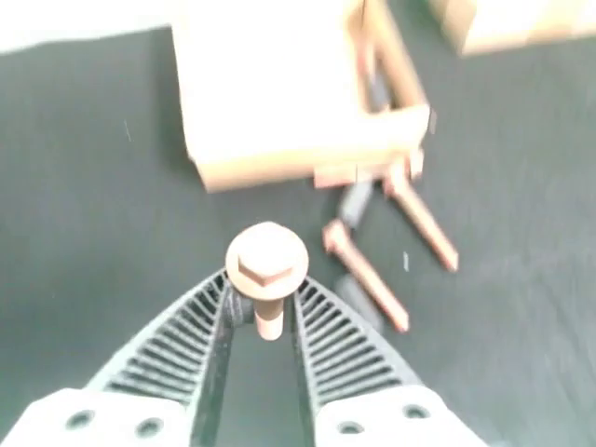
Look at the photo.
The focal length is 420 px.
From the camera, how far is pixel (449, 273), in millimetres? It's roughly 268 millimetres from the lens.
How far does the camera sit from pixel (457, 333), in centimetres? That's 25.3 centimetres.
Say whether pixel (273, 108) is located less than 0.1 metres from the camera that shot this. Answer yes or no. no
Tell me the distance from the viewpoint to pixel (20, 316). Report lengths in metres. I'd estimate 0.260 metres.
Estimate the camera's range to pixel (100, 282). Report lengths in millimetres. Depth: 268 millimetres.
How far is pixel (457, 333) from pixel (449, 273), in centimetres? I'd say 3.8 centimetres.
